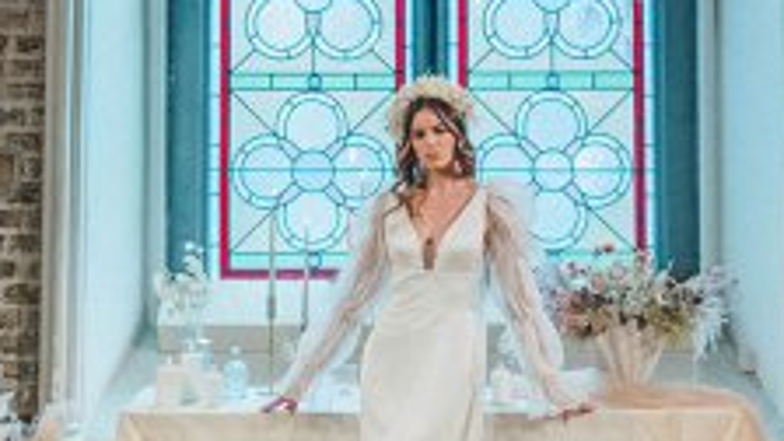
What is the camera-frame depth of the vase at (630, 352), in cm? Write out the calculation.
Edge pixels: (596, 356), (662, 356)
Actual span across the line of sight ≈ 17.3 cm
Span in the image = 662 - 596 = 66 px
Focal length ≈ 2360 px
Distance = focal length * actual span / span in the image = 2360 * 17.3 / 66 = 618.6 cm
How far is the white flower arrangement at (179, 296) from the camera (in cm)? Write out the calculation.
Edge pixels: (186, 244), (186, 348)
Actual span across the line of sight ≈ 30.6 cm
Span in the image = 348 - 244 = 104 px
Distance = focal length * actual span / span in the image = 2360 * 30.6 / 104 = 694.4 cm
